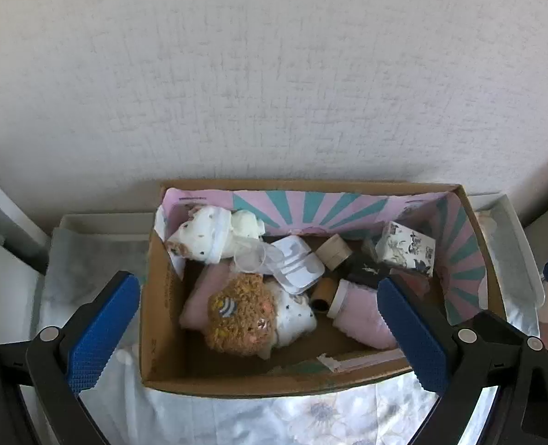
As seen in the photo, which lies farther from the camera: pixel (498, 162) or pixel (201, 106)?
Pixel (498, 162), it's more distant.
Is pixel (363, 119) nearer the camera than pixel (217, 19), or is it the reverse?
That would be pixel (217, 19).
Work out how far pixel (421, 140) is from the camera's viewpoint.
It's 23.8cm away.
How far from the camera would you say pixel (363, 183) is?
That's 25.6cm.
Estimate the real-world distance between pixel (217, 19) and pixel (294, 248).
Looks like 21.1cm.
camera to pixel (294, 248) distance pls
27.9cm from the camera.
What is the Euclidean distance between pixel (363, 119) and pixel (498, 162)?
About 21.7cm apart.
